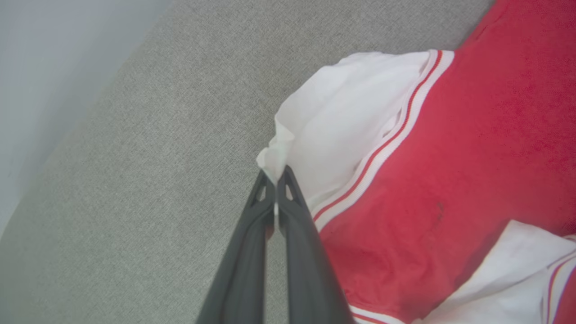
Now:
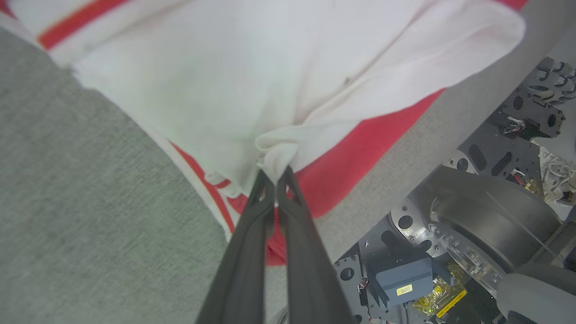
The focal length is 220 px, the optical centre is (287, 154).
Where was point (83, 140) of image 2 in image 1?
out of view
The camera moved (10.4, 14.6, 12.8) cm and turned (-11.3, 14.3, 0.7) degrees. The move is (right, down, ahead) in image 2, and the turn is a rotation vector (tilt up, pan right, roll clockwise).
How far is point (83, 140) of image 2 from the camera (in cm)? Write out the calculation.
Match in image 1: out of view, so can't triangulate
Depth ≈ 8.7 cm
